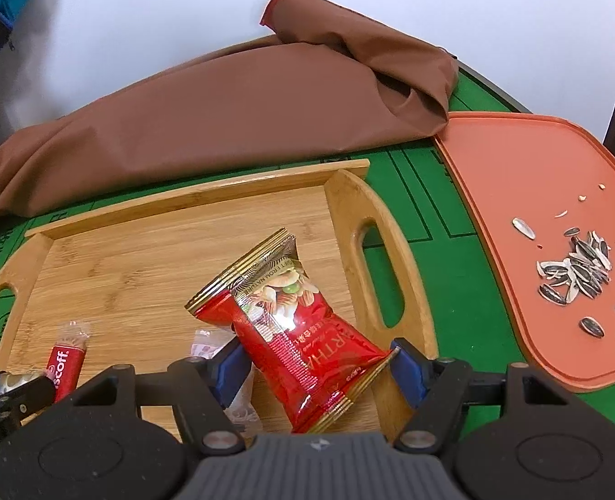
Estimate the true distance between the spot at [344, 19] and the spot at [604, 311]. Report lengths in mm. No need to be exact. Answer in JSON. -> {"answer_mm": 487}
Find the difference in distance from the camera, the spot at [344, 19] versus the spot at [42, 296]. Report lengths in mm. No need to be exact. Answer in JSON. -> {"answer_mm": 179}
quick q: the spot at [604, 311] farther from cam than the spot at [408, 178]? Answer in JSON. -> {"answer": false}
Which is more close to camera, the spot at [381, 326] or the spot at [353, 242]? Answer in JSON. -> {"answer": "spot at [381, 326]"}
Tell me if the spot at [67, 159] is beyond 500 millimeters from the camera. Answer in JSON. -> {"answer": false}
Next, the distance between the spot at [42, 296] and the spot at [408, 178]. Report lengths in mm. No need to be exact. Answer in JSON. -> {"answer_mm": 364}
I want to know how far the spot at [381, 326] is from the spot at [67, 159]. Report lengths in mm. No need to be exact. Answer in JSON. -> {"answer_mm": 389}
